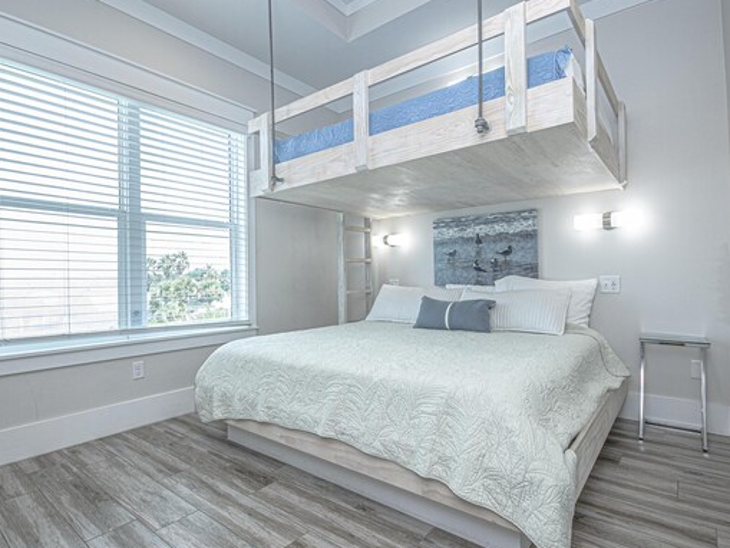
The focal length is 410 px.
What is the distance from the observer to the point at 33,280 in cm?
232

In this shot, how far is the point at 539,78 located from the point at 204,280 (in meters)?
2.66

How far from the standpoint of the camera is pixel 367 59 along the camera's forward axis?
366 cm

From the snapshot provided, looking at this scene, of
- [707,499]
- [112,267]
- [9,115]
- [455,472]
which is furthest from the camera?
[112,267]

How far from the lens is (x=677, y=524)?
1.69 m

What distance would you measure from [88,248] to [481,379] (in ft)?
8.21

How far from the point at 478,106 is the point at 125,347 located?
2.61m

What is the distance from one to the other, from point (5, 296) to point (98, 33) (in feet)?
5.79

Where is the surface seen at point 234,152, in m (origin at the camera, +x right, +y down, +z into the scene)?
(-1.14, -1.05, 3.51)

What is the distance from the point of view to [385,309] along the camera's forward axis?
3545mm

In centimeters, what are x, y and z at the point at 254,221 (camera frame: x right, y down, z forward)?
(-98, -46, 358)

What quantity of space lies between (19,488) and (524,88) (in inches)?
118

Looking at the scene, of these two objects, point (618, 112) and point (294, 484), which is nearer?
point (294, 484)

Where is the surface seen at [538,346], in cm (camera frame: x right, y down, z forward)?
(93, 39, 226)

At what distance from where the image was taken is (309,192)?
3.01 m

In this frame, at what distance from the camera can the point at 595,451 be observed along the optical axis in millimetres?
2070

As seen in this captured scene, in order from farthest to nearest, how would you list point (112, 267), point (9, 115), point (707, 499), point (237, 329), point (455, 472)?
point (237, 329) → point (112, 267) → point (9, 115) → point (707, 499) → point (455, 472)

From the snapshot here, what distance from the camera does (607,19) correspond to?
304 centimetres

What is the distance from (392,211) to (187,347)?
2.21 metres

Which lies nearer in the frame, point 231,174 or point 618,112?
point 618,112

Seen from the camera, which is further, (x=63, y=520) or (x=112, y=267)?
(x=112, y=267)

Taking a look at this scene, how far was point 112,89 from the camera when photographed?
8.77ft

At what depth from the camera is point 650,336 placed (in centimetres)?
284
